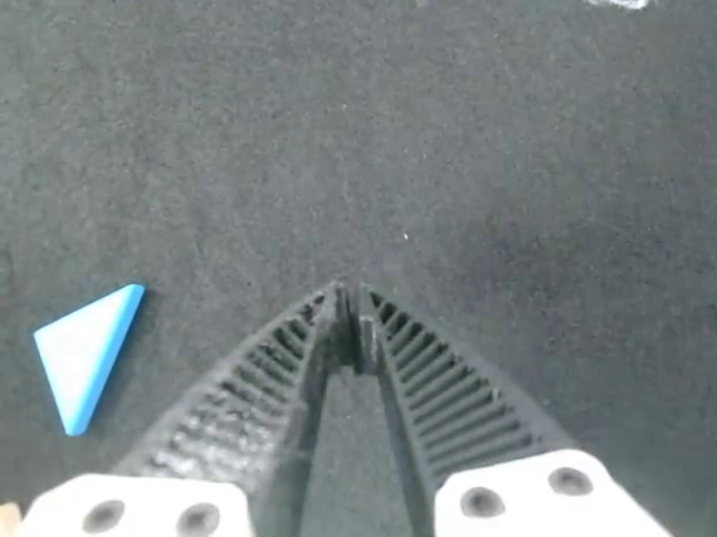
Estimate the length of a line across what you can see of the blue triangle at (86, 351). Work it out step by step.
True size ≈ 2.5 cm
Opposite edges: (37, 331), (114, 363)
Size in pixels = √((114 - 37)² + (363 - 331)²) = 83 px
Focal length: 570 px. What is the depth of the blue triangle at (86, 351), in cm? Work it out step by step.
Depth = focal length · true size / size in pixels = 570 · 2.5 / 83 = 17.2 cm
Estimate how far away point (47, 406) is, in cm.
18.0
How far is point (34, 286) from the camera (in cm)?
18.8
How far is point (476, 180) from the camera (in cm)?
18.4
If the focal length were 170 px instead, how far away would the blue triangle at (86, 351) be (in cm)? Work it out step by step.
Depth = focal length · true size / size in pixels = 170 · 2.5 / 83 = 5.1 cm
